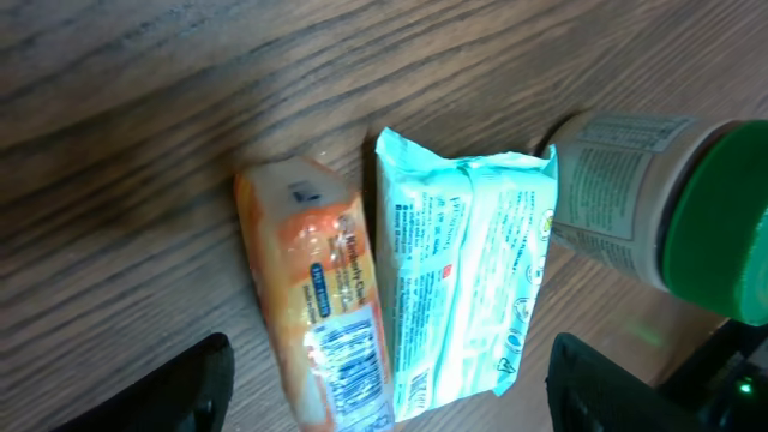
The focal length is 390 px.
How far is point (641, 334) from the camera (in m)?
0.279
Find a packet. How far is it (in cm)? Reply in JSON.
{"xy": [468, 205], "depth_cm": 13.3}
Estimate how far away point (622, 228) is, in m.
0.141
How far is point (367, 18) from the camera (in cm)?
12.4
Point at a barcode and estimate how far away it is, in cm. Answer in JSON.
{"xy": [348, 342], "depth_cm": 9.3}
